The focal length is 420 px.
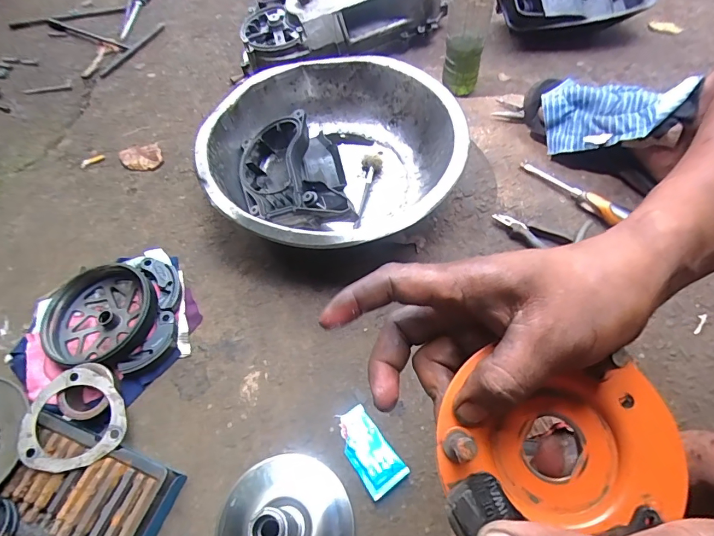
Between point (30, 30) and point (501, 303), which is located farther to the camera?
point (30, 30)

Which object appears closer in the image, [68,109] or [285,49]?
[285,49]

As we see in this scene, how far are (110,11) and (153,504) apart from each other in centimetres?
113.5

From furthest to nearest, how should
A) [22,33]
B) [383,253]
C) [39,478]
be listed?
[22,33]
[383,253]
[39,478]

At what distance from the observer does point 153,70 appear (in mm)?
876

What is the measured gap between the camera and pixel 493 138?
0.70m

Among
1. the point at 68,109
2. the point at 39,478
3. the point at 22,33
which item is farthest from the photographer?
the point at 22,33

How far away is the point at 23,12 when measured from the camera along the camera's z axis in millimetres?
1076

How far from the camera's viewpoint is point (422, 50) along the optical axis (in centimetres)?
82.7

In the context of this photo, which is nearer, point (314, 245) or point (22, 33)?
point (314, 245)

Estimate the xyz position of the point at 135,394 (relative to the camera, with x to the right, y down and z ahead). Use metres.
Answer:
(-0.260, 0.148, 0.493)

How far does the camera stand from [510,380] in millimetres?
178

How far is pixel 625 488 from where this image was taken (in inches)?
7.52

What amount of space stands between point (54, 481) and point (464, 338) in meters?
0.45

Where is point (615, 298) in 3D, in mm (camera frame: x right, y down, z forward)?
(110, 13, 178)

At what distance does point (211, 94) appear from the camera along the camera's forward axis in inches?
32.77

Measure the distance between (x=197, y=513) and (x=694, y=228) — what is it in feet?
1.56

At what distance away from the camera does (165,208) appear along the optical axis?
658 mm

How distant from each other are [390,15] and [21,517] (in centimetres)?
89.6

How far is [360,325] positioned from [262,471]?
19.6 cm

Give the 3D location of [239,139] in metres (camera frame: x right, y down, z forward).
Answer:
(-0.183, -0.199, 0.652)

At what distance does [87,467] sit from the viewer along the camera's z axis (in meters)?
0.43

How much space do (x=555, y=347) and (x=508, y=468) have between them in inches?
2.75
